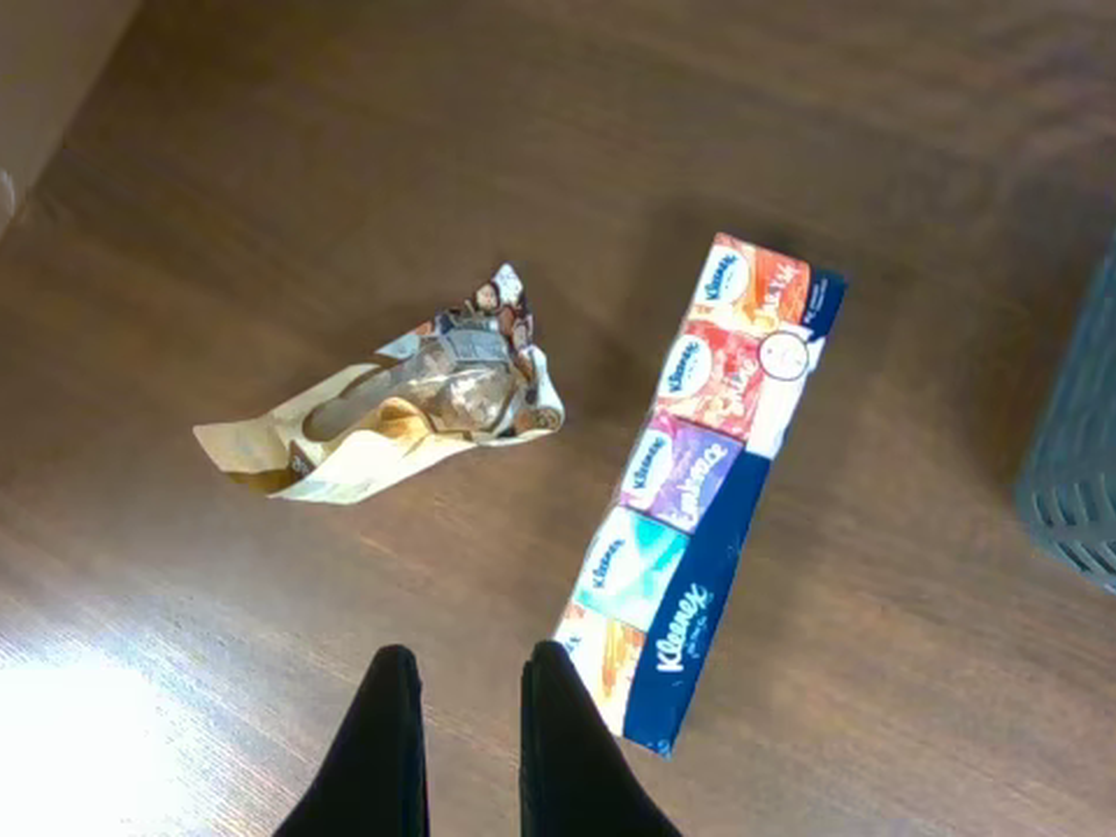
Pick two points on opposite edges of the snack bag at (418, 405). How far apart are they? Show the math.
Physical size ≈ 17.7 cm
Endpoints: (261, 489), (532, 346)
Apparent size = √((532 - 261)² + (489 - 346)²) = 306 px
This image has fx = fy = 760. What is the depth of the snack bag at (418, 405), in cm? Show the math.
Depth = focal length × physical size / apparent size = 760 × 17.7 / 306 = 44.0 cm
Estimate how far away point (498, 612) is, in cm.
44.4
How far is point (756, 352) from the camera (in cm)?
39.4
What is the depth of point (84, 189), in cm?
55.0
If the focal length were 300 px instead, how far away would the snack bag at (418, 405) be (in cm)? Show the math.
Depth = focal length × physical size / apparent size = 300 × 17.7 / 306 = 17.4 cm
